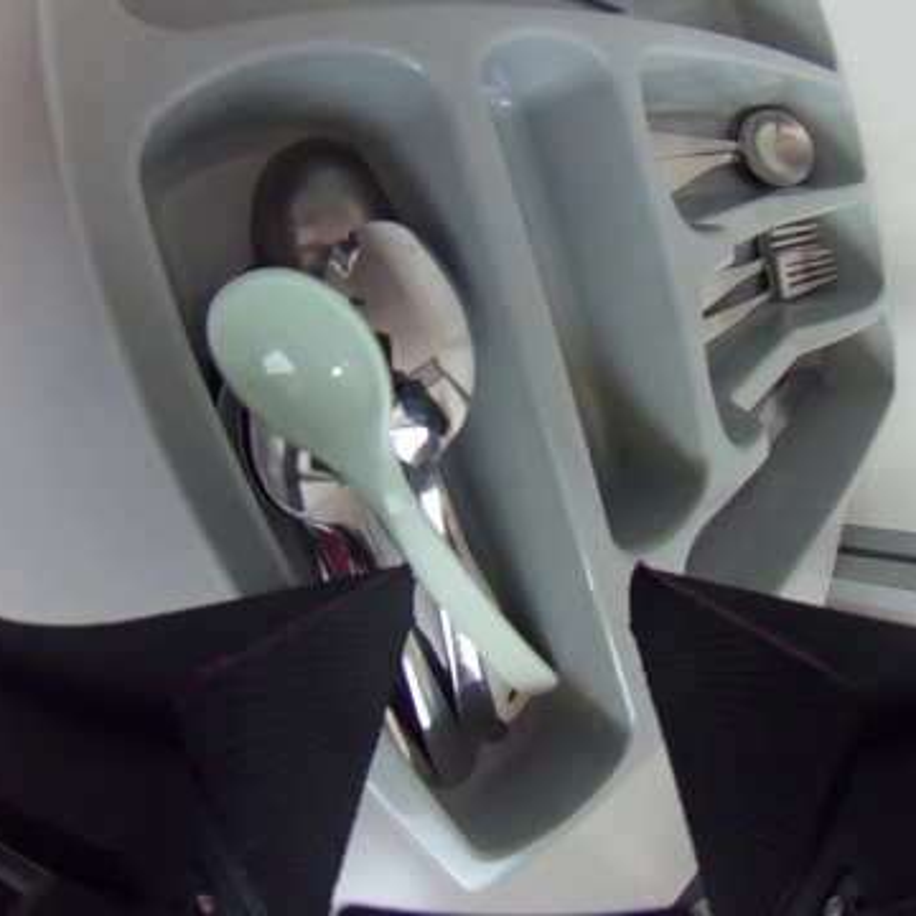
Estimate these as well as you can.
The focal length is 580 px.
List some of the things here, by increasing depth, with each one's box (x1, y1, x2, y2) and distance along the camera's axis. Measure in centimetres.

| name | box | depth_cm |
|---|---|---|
| light green spoon | [209, 267, 557, 695] | 8.6 |
| metal spoon | [252, 140, 392, 275] | 9.5 |
| metal spoon | [326, 221, 527, 740] | 9.9 |
| metal spoon | [216, 387, 389, 578] | 10.1 |
| metal spoon | [216, 387, 481, 786] | 13.2 |
| gray cutlery tray | [41, 0, 893, 888] | 15.9 |
| metal spoon | [651, 107, 817, 193] | 24.7 |
| metal fork | [758, 219, 824, 257] | 26.8 |
| metal fork | [702, 247, 835, 318] | 27.4 |
| metal fork | [702, 249, 837, 341] | 27.8 |

